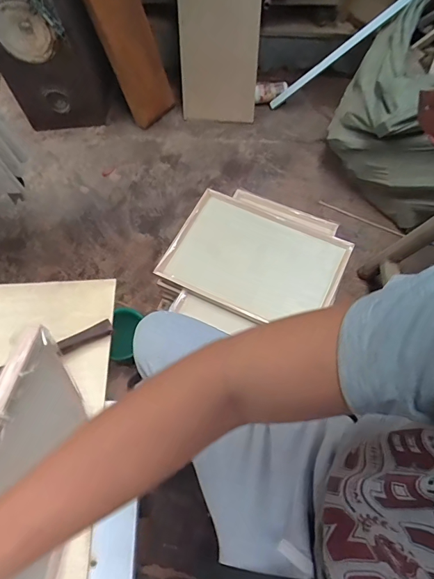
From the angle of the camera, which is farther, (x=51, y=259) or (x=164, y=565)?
(x=51, y=259)

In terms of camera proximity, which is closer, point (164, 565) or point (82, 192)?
point (164, 565)

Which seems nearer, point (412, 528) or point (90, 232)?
point (412, 528)

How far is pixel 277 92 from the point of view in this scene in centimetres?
179.2

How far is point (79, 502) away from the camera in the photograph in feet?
0.937

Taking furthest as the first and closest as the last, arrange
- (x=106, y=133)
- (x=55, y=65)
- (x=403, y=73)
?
(x=106, y=133), (x=55, y=65), (x=403, y=73)

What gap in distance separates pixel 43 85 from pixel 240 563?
1731 mm

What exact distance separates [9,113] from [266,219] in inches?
53.27

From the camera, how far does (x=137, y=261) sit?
138.2cm

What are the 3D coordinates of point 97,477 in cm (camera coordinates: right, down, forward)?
(-8.8, 13.8, 28.9)

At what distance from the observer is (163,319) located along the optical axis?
27.47 inches

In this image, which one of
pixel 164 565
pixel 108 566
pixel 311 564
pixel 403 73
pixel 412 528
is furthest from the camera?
pixel 403 73

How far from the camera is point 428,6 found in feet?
4.536

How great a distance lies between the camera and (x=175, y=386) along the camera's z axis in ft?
1.004

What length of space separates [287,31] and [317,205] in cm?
91.3

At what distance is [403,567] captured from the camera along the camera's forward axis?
35.4cm

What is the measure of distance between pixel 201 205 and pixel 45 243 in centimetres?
70.1

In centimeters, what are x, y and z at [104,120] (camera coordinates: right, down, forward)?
(-49.1, -73.8, 172.7)

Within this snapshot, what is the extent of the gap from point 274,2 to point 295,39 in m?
0.213

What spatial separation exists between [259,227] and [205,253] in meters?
0.171

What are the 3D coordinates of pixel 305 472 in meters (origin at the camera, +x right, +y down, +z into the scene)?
(0.111, 0.229, 0.496)

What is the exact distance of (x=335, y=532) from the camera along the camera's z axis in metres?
0.415

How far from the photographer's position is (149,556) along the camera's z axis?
100.2 centimetres
